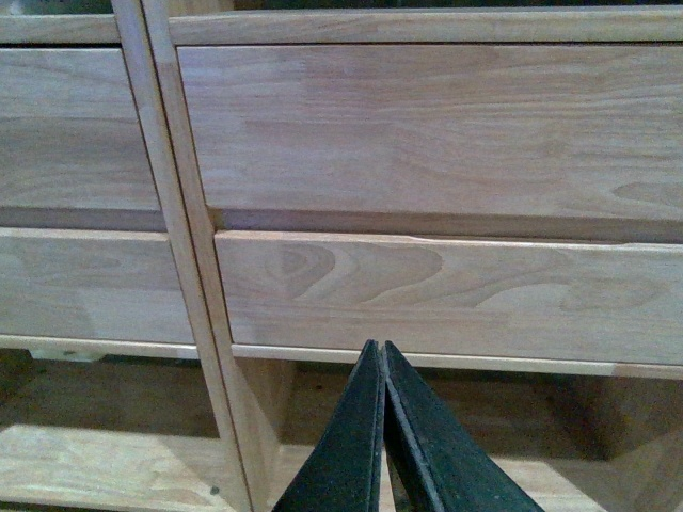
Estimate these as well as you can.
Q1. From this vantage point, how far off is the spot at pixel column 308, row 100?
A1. 0.307 metres.

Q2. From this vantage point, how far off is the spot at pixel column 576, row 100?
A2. 0.293 metres.

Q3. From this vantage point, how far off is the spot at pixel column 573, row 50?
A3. 0.277 metres.

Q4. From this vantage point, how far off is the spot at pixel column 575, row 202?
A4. 0.334 metres.

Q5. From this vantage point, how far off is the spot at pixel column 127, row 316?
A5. 0.434 metres.

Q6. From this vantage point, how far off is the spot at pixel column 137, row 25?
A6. 0.289 metres.

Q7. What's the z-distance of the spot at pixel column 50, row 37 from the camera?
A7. 0.301 metres.

